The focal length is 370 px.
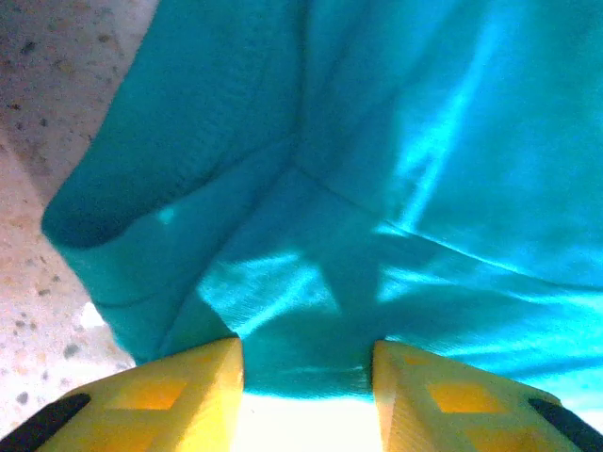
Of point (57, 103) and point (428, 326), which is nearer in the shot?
point (57, 103)

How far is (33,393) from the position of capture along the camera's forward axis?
0.309 ft

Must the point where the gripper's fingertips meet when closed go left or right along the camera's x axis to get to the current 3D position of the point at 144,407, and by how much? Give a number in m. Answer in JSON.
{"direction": "left", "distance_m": 0.032}

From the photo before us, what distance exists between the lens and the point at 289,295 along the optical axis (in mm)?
88

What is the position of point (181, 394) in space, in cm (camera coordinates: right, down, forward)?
(-2.1, 3.0, 6.5)

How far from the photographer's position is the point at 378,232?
0.087 meters

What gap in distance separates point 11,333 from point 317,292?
2.96 inches

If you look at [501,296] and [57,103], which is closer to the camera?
[57,103]

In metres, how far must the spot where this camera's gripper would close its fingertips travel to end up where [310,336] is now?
0.006

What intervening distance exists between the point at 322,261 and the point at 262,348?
28mm

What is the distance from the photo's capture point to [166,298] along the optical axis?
0.286 feet

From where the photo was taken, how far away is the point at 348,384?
10.1 centimetres

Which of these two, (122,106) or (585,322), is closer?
(122,106)

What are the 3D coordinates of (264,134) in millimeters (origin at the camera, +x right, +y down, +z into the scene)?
(-8, -20, 82)

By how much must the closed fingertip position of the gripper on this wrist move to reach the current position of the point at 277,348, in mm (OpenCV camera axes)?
(-7, -3, 1)

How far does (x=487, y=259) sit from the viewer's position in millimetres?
94

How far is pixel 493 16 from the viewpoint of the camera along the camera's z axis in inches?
3.16

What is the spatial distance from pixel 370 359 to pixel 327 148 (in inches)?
2.27

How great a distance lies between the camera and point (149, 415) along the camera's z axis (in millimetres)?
59

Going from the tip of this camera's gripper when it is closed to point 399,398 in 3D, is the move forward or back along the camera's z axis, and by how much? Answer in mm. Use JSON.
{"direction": "back", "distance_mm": 24}

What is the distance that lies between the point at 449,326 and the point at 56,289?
9.9 cm

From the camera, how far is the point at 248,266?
0.084 metres

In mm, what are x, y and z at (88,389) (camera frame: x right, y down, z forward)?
(-39, 30, 66)

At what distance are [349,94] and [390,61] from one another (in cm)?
1.1

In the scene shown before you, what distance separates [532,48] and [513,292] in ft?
0.197
